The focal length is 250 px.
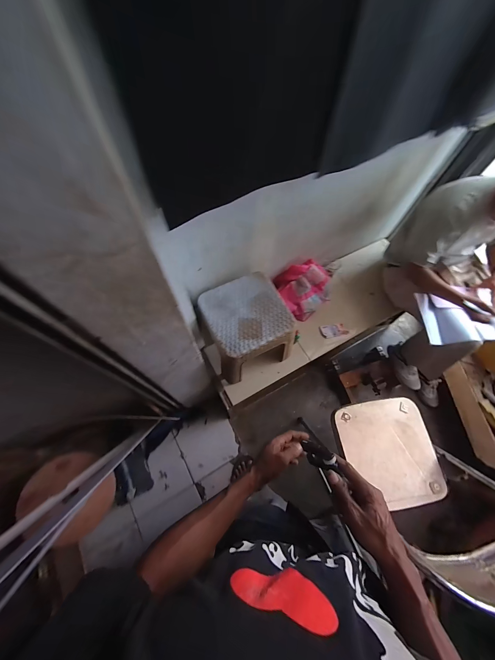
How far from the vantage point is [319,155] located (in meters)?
0.51

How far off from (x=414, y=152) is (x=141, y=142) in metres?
0.96

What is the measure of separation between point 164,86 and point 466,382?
162.2 cm

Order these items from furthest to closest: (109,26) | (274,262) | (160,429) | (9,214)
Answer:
(160,429) → (274,262) → (109,26) → (9,214)

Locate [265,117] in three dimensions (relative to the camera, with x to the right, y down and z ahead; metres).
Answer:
(0.037, -0.448, 0.536)

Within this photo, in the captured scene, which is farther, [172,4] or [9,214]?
[172,4]

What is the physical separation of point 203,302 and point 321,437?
901mm

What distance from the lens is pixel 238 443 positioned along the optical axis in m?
1.30

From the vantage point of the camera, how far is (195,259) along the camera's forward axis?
31.49 inches

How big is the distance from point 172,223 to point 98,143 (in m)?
0.23

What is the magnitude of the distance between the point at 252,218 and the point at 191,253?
0.774 ft

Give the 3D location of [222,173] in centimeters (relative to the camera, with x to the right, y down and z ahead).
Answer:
(-5.2, -32.6, 53.0)

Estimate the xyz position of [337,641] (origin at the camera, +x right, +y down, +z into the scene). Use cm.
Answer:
(7.2, 25.0, 20.4)

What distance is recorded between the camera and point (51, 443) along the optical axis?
0.91m

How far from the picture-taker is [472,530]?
1111 millimetres

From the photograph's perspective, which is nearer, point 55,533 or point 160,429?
point 55,533

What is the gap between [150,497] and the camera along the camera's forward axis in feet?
3.78

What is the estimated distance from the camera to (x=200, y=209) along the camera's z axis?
1.680 ft

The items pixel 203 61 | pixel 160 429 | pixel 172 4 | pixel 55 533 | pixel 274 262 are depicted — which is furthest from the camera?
pixel 160 429

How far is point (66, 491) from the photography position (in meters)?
0.74

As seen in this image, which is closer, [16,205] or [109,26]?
[16,205]

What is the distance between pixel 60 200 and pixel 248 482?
0.50m

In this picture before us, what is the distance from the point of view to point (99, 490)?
871 mm
